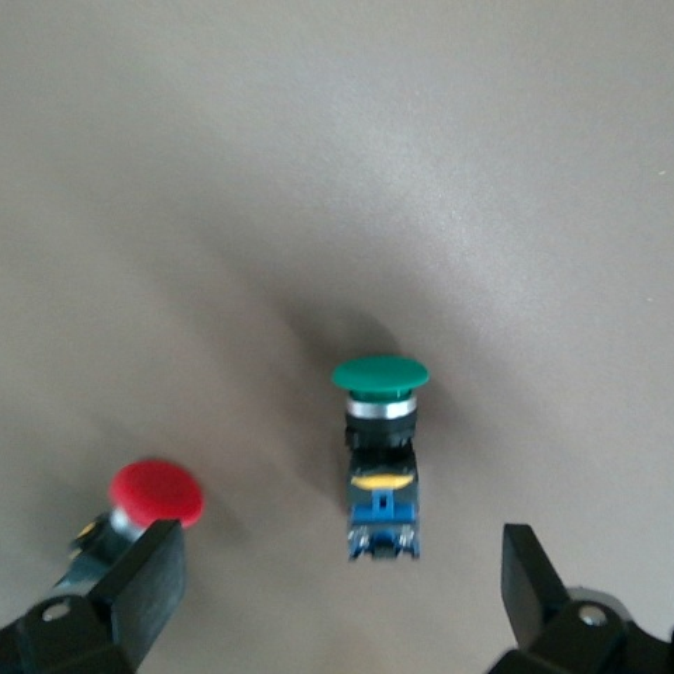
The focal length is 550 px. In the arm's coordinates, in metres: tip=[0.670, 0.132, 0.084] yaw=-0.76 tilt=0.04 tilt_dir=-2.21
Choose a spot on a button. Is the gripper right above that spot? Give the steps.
Button: at (381, 457)
Going straight down, the gripper lands at: (354, 474)
Gap right in the image ~ 0.011 m
Gap up in the image ~ 0.005 m
Image right, in the arm's axes = (cos(yaw), sin(yaw)) = (cos(-0.76), sin(-0.76)) = (0.725, -0.689)
Image up, in the arm's axes = (-sin(yaw), cos(yaw)) = (0.689, 0.725)
Move = gap right * image right + gap up * image up = 0.011 * (0.725, -0.689) + 0.005 * (0.689, 0.725) = (0.011, -0.004) m
Target = tip + move = (0.670, 0.132) + (0.011, -0.004) = (0.681, 0.128) m
Distance to move = sqrt(0.011**2 + (-0.004)**2) = 0.012 m
Lined up (within 0.02 m)? 0.012 < 0.02, so yes
